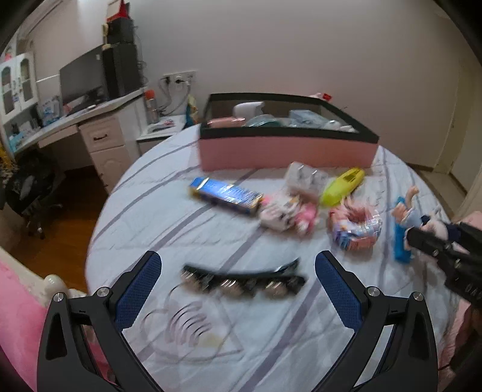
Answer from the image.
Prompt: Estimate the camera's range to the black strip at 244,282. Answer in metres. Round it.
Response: 0.12 metres

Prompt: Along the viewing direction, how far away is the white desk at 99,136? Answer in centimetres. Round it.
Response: 82 centimetres

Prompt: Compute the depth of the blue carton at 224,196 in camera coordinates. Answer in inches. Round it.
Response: 7 inches

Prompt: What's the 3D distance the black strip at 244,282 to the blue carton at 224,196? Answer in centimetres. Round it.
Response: 9 centimetres

